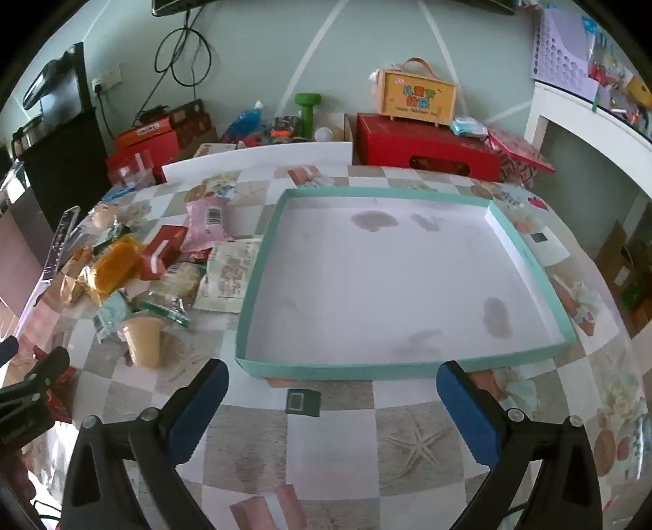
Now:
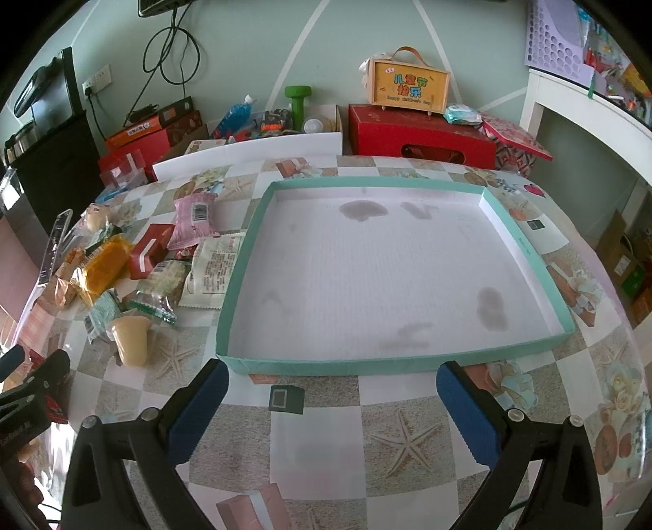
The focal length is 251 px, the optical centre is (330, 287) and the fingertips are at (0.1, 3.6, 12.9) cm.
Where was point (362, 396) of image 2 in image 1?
[376, 399]
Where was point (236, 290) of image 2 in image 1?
[253, 295]
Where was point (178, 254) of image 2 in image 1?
[191, 256]
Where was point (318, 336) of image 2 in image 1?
[332, 341]
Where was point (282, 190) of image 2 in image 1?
[295, 197]
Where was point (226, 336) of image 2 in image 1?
[244, 340]
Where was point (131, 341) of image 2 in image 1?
[143, 342]
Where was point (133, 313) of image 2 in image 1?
[146, 314]
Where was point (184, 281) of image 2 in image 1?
[199, 284]
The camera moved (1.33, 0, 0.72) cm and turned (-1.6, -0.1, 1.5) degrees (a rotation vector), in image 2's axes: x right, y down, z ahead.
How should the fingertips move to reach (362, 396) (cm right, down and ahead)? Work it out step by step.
Same point in image 1: (376, 399)
Lens distortion: too large to triangulate
Depth ≈ 16.3 cm
Right of the camera ≈ 2.2 cm
Down from the camera ≈ 7.6 cm
Offset = (right, down, depth) − fingertips = (2.2, 7.6, 16.3) − (0.1, 3.6, 12.9) = (2.1, 4.0, 3.4) cm
If I closed now, would that point be between the fingertips? no
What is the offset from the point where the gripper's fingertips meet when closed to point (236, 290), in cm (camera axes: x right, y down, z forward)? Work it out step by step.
Same point in image 1: (253, 295)
Lens distortion: too large to triangulate
Depth ≈ 19.8 cm
Right of the camera ≈ -7.8 cm
Down from the camera ≈ 0.2 cm
Offset = (right, down, depth) − fingertips = (-7.8, 0.2, 19.8) − (0.1, 3.6, 12.9) = (-7.9, -3.4, 6.9) cm
If I closed now, would that point be between the fingertips? no
